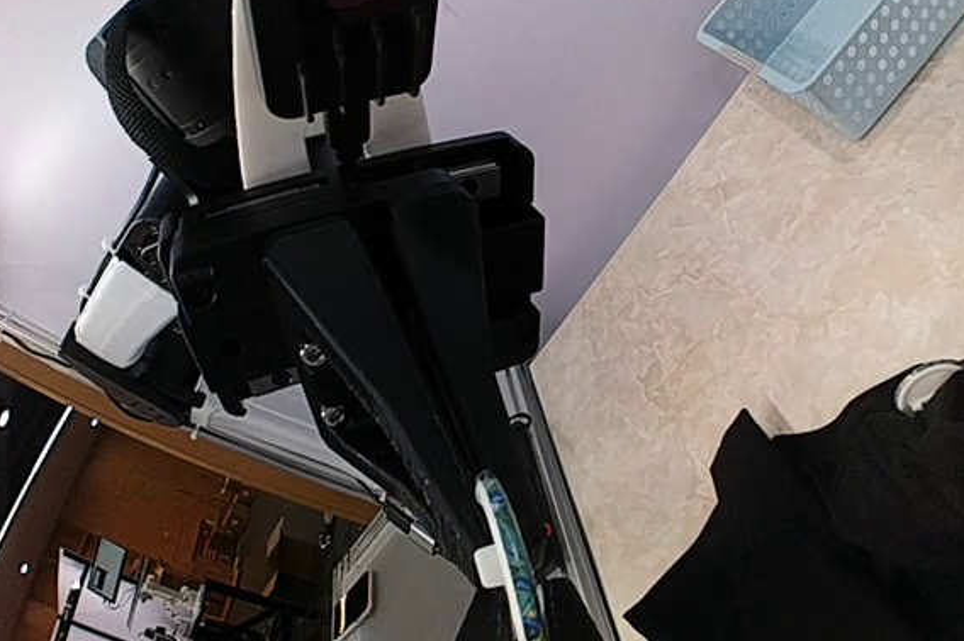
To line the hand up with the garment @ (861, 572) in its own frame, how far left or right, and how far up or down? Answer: right by 7.2 inches; down by 5.7 inches
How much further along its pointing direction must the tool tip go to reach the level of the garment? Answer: 3.9 inches
